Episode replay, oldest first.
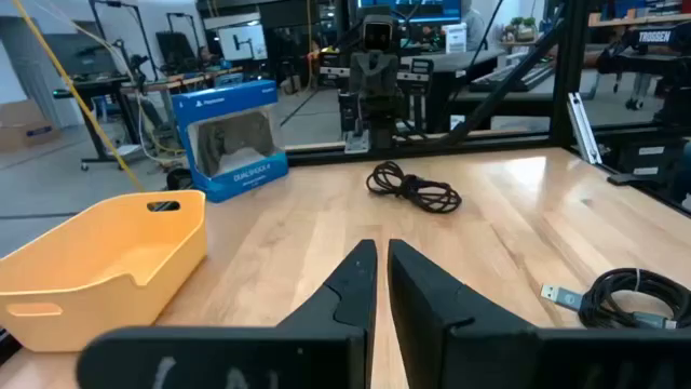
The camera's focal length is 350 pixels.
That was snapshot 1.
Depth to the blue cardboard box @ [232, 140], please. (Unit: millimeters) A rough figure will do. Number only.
627

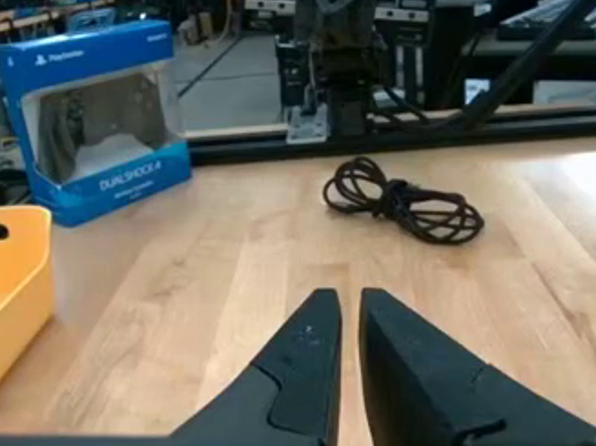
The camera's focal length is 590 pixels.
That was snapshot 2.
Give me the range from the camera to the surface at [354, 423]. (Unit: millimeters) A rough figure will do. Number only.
321

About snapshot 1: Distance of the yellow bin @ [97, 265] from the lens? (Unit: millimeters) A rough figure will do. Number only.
417

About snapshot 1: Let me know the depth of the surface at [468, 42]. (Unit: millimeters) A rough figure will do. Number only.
1738

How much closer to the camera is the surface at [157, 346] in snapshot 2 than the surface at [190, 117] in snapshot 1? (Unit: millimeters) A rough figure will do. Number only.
150

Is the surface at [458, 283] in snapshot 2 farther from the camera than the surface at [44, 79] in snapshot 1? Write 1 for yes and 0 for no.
0

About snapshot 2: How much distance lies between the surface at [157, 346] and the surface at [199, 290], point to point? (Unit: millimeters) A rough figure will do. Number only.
73

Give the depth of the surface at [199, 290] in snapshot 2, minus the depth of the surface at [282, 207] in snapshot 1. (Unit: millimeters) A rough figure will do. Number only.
-105

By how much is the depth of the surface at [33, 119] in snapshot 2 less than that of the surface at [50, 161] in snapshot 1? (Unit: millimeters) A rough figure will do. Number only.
3874

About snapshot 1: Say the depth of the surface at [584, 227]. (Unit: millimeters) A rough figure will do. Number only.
427

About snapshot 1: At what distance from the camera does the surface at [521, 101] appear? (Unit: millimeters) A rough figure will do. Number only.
906

